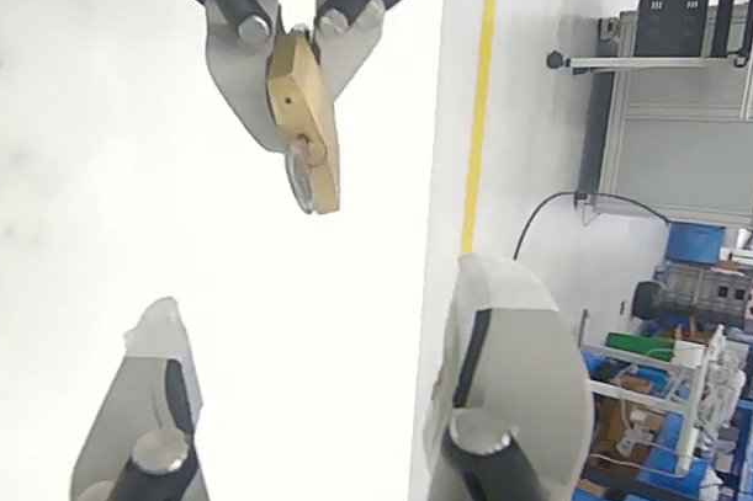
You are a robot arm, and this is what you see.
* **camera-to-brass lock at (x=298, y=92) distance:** 7 inches
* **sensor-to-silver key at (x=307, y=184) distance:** 7 inches
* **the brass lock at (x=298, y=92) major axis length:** 2 inches
